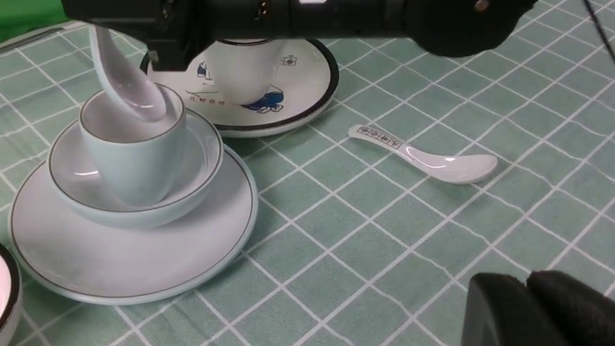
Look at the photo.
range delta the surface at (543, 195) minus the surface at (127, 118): 8.0 cm
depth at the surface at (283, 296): 44.0 cm
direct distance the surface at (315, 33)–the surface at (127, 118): 16.4 cm
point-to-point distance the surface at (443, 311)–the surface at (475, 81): 29.0 cm
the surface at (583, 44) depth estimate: 71.3 cm
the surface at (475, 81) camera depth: 64.9 cm
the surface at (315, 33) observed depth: 36.9 cm
